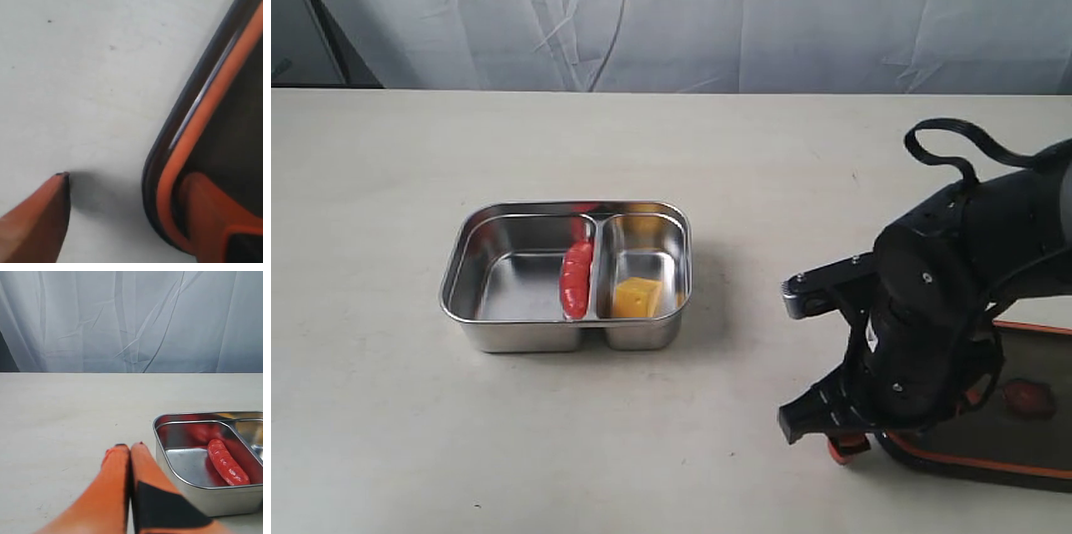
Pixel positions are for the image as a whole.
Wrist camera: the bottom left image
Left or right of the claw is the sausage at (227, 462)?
My answer: right.
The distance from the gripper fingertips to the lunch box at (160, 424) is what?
About 291 millimetres straight-line.
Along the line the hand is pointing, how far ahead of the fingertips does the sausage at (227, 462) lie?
Still 215 millimetres.
